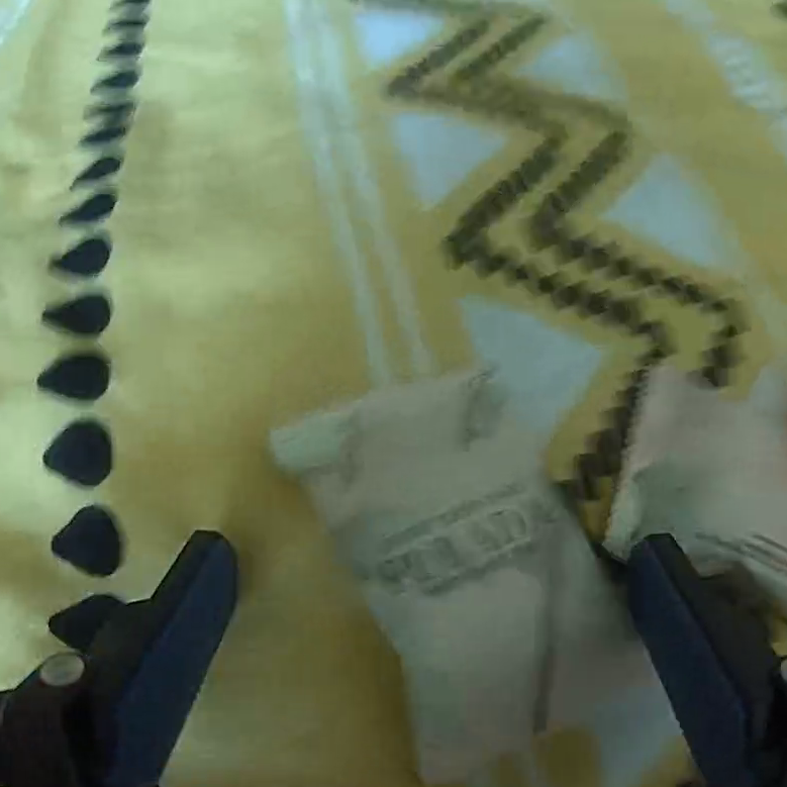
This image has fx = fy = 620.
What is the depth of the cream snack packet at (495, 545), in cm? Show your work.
Physical span ~ 4.0 cm
Edges: (369, 603), (569, 512)
Span in the image = sqrt((569 - 369)**2 + (603 - 512)**2) = 220 px
Distance from the camera = focal length * physical span / span in the image = 620 * 4.0 / 220 = 11.3 cm
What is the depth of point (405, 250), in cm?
14.7
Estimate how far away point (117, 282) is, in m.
0.135
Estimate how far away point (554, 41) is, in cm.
19.8
